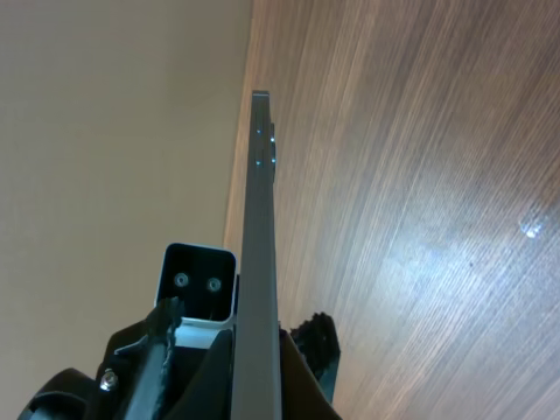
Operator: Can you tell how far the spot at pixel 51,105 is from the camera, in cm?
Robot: ~37 centimetres
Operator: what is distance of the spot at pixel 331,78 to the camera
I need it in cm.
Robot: ~43 centimetres
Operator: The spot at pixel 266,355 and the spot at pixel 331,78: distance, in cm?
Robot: ~40 centimetres
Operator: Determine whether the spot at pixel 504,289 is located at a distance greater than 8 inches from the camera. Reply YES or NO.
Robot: YES
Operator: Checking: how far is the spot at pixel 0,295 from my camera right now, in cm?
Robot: ~43 centimetres
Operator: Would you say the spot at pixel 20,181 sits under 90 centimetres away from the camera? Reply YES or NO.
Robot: YES
